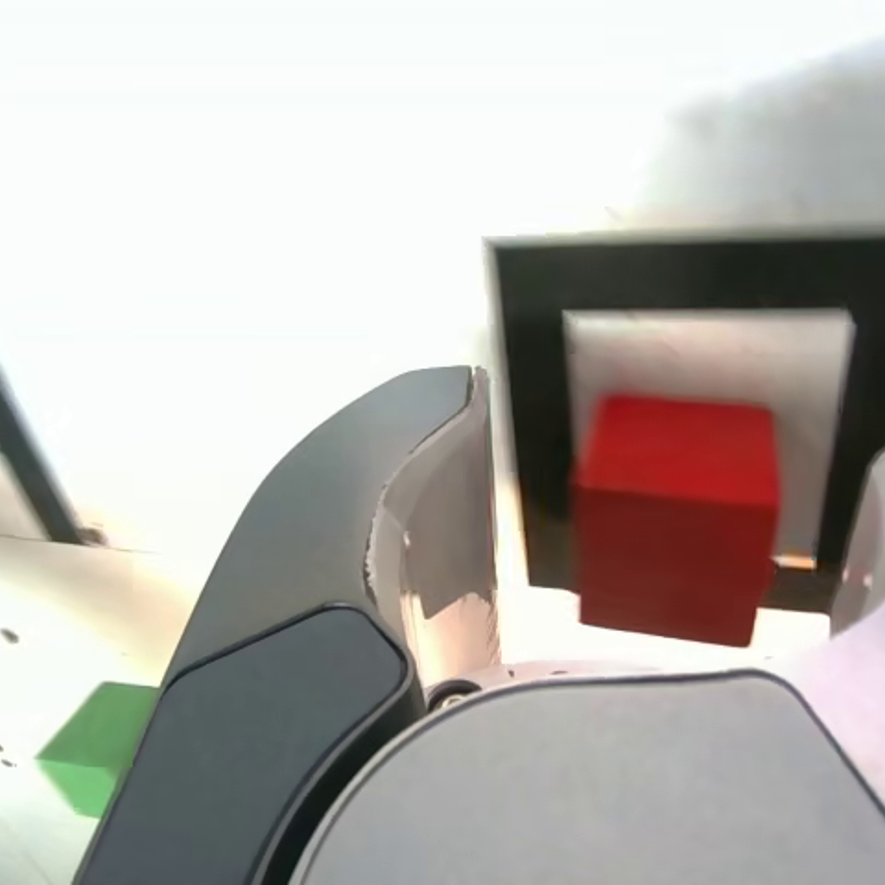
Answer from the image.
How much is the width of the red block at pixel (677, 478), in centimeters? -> I'd put it at 4.1 cm.
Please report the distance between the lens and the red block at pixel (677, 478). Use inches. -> The depth is 5.9 in.
